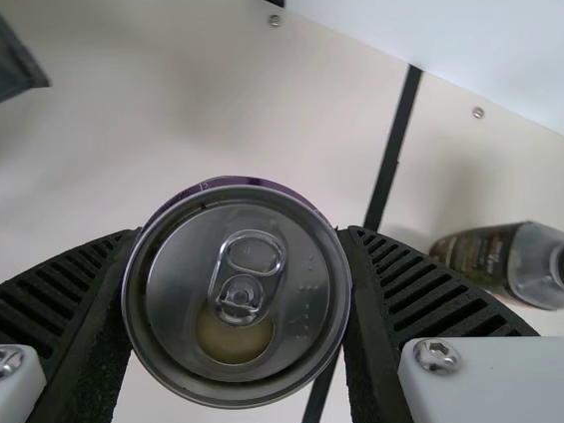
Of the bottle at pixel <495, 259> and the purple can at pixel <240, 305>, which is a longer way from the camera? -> the bottle
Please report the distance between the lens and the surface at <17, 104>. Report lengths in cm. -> approximately 35.9 centimetres
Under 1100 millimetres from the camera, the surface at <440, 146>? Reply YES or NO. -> YES
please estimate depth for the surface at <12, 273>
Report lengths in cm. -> approximately 34.2 centimetres
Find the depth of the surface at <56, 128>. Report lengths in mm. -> approximately 364 millimetres
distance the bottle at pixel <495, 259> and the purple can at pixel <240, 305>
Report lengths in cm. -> approximately 30.1 centimetres
